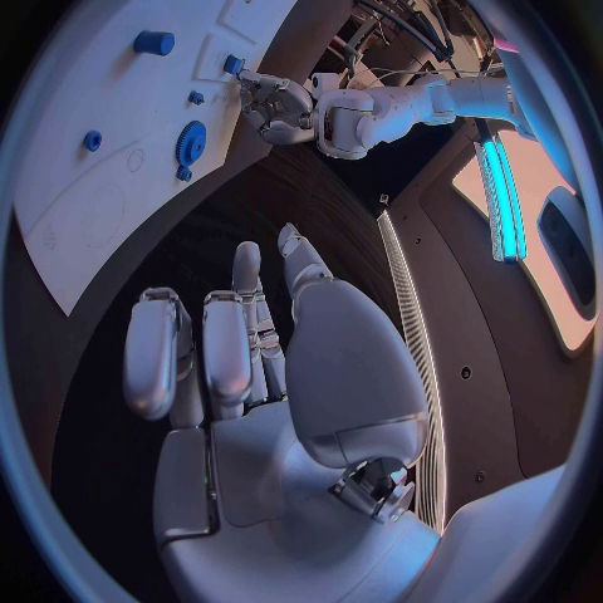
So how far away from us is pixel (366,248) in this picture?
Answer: Roughly 1.74 meters.
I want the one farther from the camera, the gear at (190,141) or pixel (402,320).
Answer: It's pixel (402,320).
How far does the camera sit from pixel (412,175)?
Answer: The depth is 2.19 meters.
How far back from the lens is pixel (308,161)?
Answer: I'd say 1.96 meters.
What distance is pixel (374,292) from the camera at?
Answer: Estimated at 1.40 meters.
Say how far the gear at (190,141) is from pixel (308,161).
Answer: approx 2.24 meters
